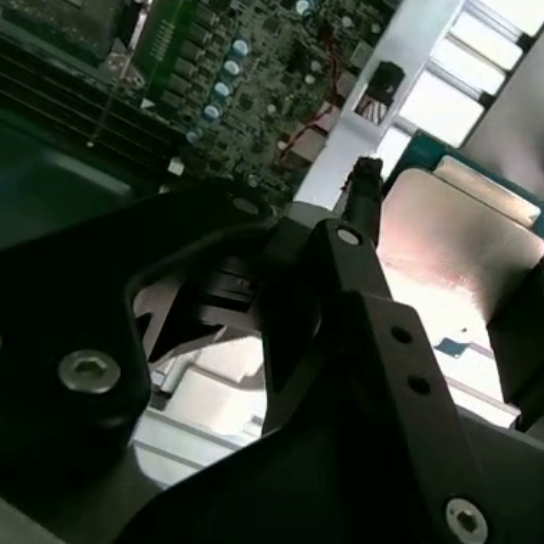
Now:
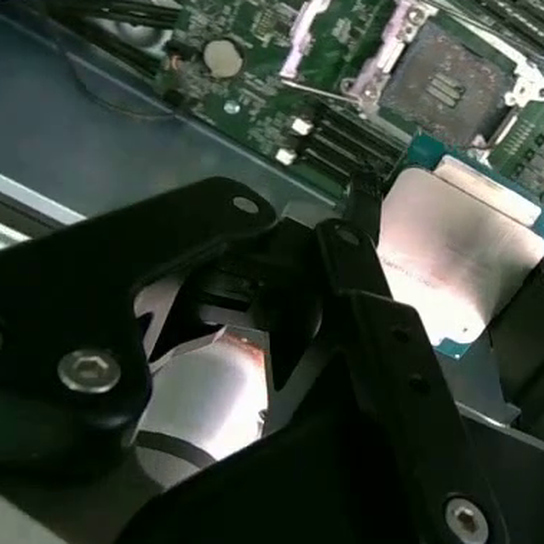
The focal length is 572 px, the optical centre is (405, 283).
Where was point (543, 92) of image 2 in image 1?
out of view
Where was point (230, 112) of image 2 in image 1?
out of view
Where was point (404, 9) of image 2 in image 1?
out of view
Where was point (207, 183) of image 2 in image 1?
on the gripper
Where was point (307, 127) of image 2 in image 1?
out of view
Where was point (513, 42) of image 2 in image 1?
out of view
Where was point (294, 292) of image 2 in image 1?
on the gripper
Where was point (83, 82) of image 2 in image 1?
out of view
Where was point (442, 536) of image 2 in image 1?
on the gripper
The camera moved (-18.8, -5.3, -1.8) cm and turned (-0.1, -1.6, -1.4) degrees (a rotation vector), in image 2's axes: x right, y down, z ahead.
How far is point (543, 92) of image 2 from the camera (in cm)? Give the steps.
In image 1: out of view, so can't triangulate
Estimated depth ≈ 31.7 cm
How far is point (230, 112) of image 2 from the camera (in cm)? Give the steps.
In image 1: out of view, so can't triangulate
Estimated depth ≈ 32.6 cm
